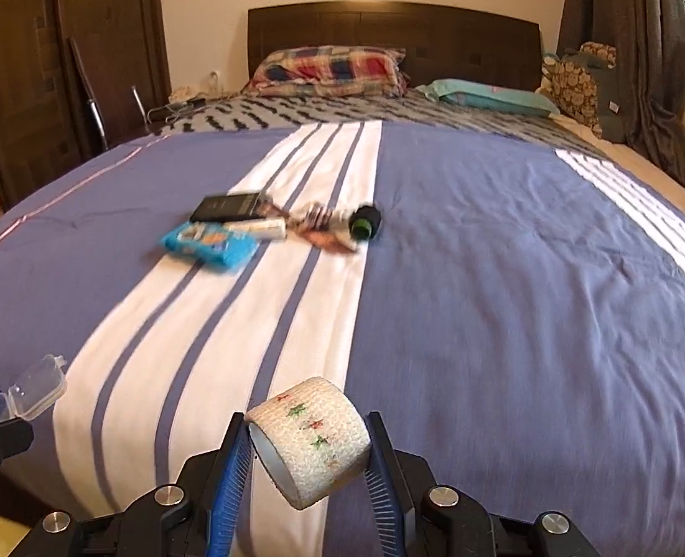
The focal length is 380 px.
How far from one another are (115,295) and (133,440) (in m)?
0.159

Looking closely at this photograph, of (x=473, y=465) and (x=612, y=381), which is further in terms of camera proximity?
(x=612, y=381)

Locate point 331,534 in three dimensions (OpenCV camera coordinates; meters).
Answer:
(-0.003, 0.134, 0.171)

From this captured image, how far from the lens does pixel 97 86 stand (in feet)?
4.387

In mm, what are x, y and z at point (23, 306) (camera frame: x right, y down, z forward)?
(-330, 17, 298)

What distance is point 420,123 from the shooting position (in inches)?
38.36

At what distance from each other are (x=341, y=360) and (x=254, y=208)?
23.6 centimetres

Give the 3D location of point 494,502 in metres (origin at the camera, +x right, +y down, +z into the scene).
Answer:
(0.084, 0.114, 0.166)

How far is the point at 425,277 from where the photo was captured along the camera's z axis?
12.17 inches

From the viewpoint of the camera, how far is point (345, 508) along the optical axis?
0.568 ft

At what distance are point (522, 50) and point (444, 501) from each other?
6.952ft

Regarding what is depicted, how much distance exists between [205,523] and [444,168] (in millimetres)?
607

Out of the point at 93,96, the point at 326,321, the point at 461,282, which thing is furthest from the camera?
the point at 93,96

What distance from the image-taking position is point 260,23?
167.6 cm

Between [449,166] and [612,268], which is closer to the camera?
[612,268]

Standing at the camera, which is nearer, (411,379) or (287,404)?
(287,404)

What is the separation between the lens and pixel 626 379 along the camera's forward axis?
8.45 inches

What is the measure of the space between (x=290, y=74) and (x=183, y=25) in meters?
0.949

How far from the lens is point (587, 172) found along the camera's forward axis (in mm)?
732

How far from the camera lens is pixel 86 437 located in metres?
0.197

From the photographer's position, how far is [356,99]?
1.427 metres

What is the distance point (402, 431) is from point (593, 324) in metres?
0.187

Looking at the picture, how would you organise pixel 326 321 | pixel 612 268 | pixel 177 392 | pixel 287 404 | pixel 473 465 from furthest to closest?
pixel 612 268 > pixel 326 321 > pixel 177 392 > pixel 473 465 > pixel 287 404
